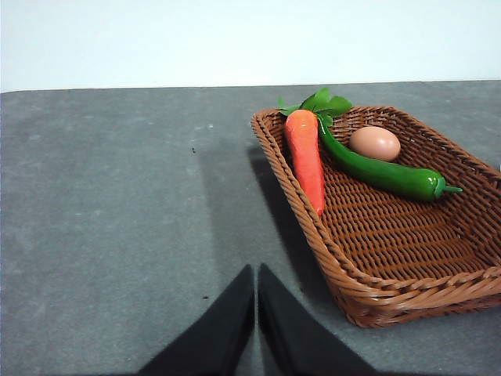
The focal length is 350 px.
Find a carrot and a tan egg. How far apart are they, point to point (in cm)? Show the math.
Carrot: pixel (307, 157), depth: about 36.6 cm
Tan egg: pixel (375, 142), depth: about 41.2 cm
Gap across the image: about 8.8 cm
Depth gap = 41.2 - 36.6 = 4.6 cm
Distance = sqrt(gap across the image^2 + depth gap^2) = sqrt(8.8^2 + 4.6^2) = 9.9 cm
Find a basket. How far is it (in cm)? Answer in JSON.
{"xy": [391, 236], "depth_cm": 31.9}
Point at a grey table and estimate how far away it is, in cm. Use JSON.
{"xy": [110, 220], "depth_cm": 34.2}
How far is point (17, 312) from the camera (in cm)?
25.1
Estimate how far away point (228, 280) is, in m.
0.284
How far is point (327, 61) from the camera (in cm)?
74.0
